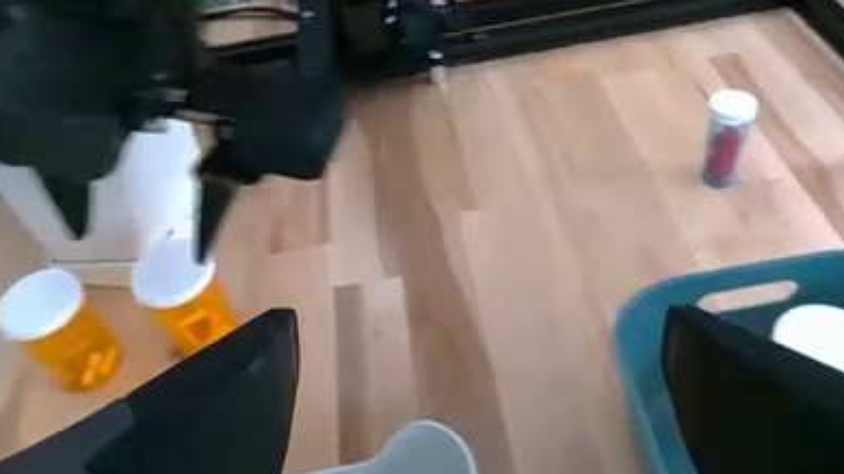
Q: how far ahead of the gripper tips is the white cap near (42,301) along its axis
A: 24.2 cm
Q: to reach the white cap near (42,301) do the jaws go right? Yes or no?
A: no
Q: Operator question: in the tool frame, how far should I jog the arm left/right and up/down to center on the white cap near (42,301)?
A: left 22.0 cm / down 12.3 cm
